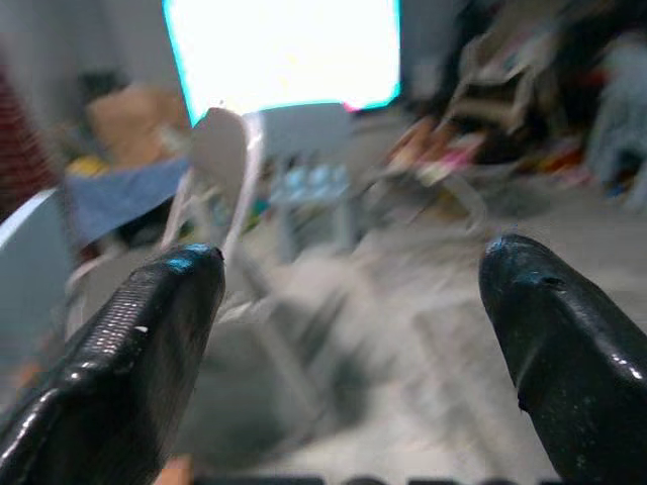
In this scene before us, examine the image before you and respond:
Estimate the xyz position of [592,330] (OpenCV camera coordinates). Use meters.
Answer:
(0.042, 0.014, 0.064)

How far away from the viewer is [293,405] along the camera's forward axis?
1.008 metres

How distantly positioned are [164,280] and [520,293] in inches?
2.64

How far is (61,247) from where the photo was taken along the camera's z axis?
0.848 metres

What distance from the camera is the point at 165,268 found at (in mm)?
77

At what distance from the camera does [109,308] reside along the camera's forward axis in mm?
67

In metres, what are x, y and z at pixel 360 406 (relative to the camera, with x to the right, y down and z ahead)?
(0.081, 0.400, 0.991)

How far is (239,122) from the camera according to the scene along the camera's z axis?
0.807m

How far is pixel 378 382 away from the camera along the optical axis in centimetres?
104.5

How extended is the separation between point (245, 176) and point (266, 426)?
0.598 m

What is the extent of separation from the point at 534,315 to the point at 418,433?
962 millimetres

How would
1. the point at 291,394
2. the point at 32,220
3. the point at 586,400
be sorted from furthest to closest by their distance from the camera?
1. the point at 291,394
2. the point at 32,220
3. the point at 586,400

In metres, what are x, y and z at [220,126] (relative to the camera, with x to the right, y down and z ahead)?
(-0.226, -0.245, 0.874)

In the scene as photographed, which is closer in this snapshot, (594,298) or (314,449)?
(594,298)

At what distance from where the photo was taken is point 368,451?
90.0 centimetres

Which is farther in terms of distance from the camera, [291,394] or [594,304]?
[291,394]

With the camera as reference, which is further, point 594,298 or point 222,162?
point 222,162

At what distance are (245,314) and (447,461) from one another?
53.2 centimetres

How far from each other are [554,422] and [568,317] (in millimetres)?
19

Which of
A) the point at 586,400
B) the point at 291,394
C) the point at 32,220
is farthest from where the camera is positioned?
the point at 291,394

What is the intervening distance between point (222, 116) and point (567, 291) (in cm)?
88.7

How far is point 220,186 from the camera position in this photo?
838 millimetres

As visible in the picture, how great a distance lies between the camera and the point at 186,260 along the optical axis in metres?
0.082
